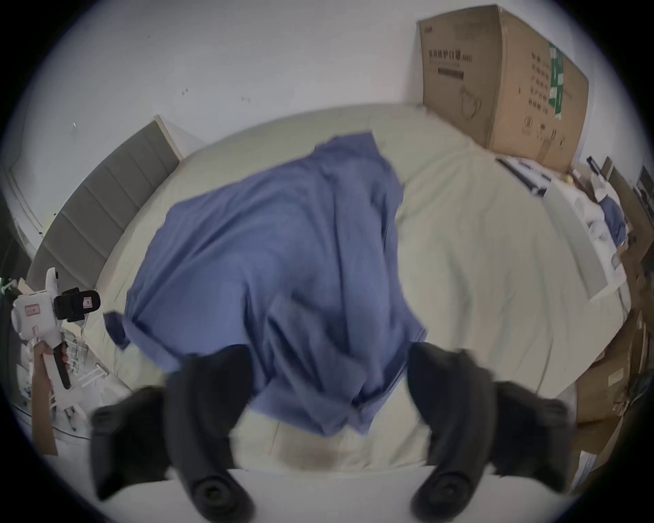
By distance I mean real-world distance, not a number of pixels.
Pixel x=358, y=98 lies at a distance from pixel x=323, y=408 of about 1.146 meters.
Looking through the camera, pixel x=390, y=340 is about 0.199 meters away.
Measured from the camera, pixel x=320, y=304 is 0.233 meters away.
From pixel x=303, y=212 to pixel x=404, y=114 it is 0.682 meters.
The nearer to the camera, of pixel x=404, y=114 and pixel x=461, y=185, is pixel x=461, y=185.
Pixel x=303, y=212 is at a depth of 0.320 meters.
